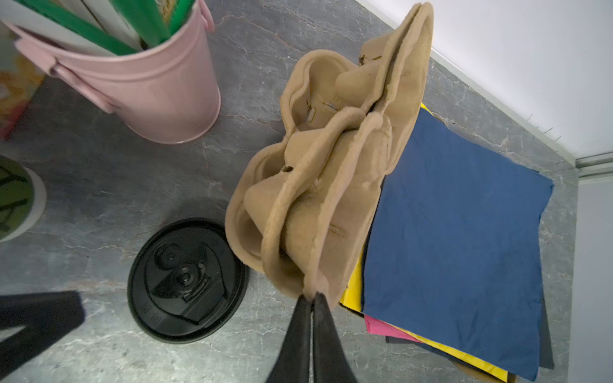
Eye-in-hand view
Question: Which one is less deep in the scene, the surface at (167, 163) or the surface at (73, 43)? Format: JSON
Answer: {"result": "surface at (73, 43)"}

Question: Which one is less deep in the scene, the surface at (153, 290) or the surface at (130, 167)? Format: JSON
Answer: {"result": "surface at (153, 290)"}

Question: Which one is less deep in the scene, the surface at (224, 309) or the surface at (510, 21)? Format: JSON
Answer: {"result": "surface at (224, 309)"}

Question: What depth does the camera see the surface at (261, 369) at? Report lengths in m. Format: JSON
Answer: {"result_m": 0.201}

